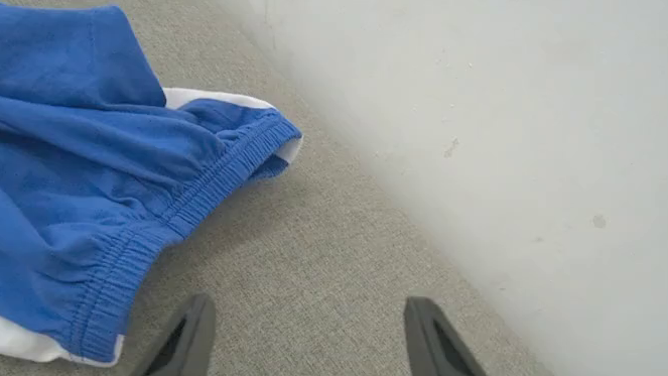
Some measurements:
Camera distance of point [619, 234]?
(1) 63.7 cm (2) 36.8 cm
2
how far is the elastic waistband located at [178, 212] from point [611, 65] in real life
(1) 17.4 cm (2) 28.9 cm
2
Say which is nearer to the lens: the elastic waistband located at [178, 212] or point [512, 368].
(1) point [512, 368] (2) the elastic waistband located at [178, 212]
2
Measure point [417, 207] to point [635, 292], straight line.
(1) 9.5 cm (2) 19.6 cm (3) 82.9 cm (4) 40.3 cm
2
